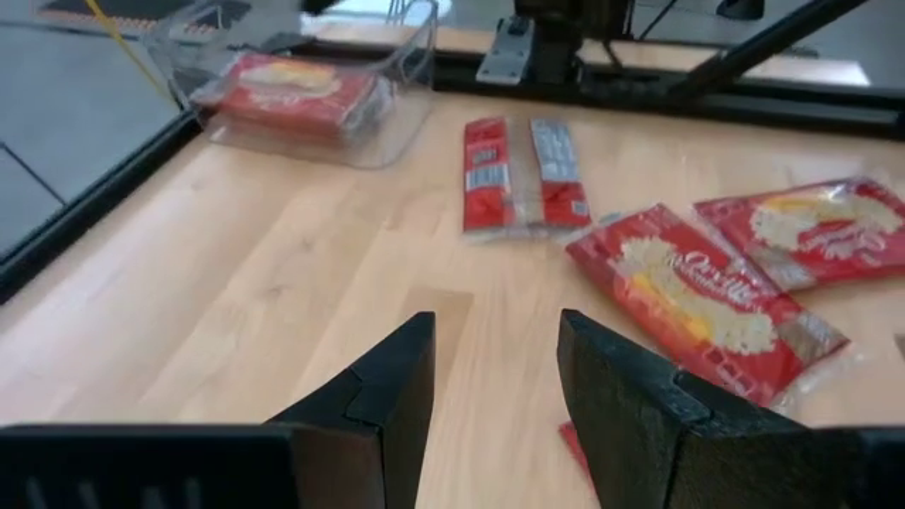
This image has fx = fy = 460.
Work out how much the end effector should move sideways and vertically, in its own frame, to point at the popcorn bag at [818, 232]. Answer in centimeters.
right 26.5; down 4.4
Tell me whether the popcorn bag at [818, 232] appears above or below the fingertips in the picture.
above
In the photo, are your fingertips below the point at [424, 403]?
no
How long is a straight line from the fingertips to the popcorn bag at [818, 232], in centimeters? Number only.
35.7
